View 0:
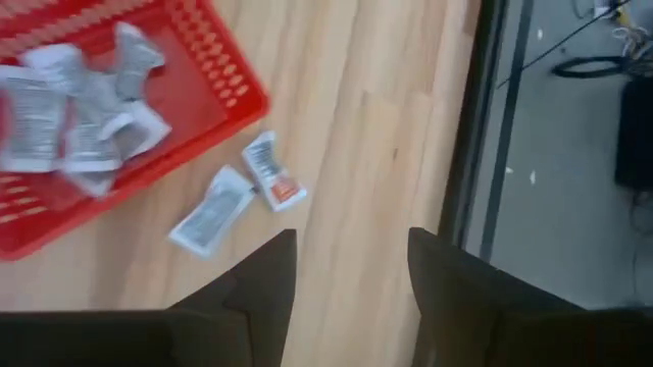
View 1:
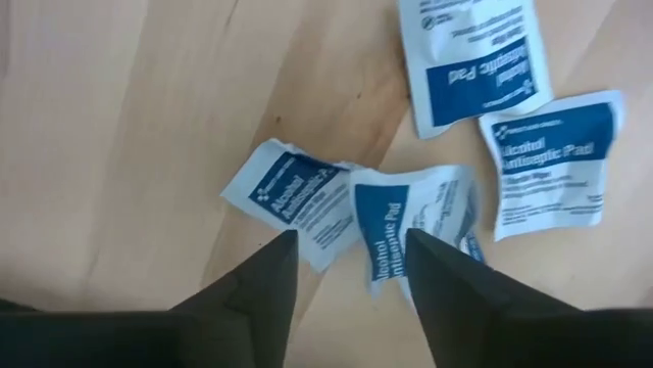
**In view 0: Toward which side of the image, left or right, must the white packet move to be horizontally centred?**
right

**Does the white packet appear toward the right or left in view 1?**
right

